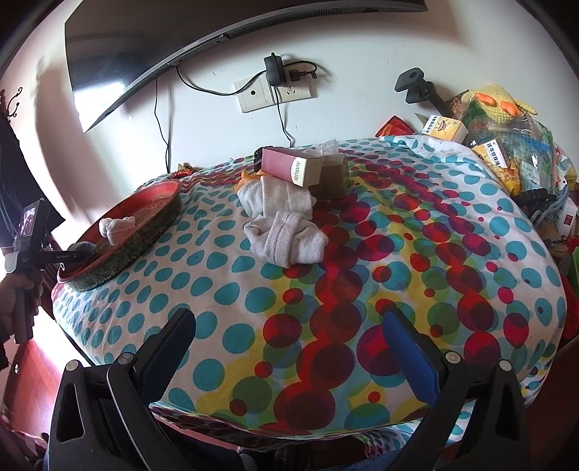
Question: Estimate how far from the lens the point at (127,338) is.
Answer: 0.157 m

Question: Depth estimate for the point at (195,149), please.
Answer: 0.540 m

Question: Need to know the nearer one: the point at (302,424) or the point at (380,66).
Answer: the point at (302,424)

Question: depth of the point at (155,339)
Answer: 0.075 m

